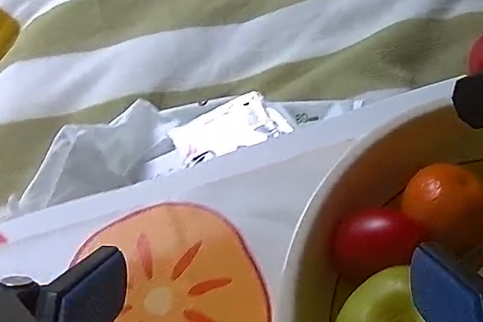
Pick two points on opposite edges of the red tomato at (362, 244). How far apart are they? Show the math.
Real size: about 3.4 cm
Edges: (331, 256), (420, 224)
Apparent size = sqrt((420 - 331)^2 + (256 - 224)^2) = 95 px
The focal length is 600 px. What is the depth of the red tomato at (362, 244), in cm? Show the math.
Depth = focal length * real size / apparent size = 600 * 3.4 / 95 = 21.5 cm
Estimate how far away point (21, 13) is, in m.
0.576
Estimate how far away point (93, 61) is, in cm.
53.0
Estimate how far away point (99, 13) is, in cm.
57.1
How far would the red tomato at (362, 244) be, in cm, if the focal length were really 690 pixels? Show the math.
Depth = focal length * real size / apparent size = 690 * 3.4 / 95 = 24.7 cm
